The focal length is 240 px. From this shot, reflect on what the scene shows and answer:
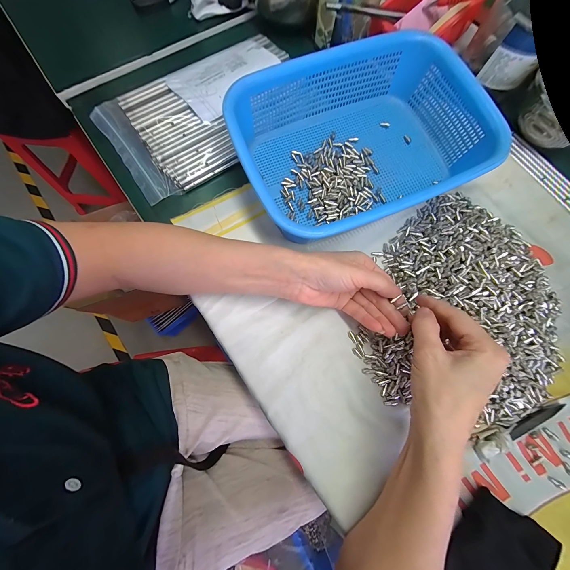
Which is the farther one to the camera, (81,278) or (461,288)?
(461,288)

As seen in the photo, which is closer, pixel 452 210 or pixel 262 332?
pixel 262 332

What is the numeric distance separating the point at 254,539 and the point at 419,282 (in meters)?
0.432

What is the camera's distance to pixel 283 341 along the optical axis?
26.6cm

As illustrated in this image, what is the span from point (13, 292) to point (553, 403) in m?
0.494

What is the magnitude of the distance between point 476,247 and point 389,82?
255 mm

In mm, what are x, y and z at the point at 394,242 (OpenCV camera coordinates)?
(137, -53, 303)

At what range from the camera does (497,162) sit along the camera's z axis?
255 mm

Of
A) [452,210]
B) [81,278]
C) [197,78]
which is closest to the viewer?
[81,278]

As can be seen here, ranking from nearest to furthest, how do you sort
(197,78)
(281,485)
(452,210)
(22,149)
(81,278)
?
(81,278)
(452,210)
(197,78)
(281,485)
(22,149)

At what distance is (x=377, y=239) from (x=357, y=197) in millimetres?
61

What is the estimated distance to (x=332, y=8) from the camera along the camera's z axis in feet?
1.048

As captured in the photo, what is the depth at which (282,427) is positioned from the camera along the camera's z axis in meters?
0.245

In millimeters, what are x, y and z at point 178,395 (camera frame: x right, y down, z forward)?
(-171, 177, 388)

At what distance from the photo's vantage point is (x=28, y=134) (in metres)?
0.721

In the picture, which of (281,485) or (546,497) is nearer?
(546,497)

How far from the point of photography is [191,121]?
32.5 cm

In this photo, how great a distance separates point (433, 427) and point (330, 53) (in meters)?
0.389

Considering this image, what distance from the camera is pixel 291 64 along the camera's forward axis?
10.76 inches

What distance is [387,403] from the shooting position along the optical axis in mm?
251

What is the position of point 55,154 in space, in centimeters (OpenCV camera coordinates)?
(-91.8, -52.4, 97.3)

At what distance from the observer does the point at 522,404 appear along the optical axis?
0.809ft

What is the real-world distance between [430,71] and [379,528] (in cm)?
48.7
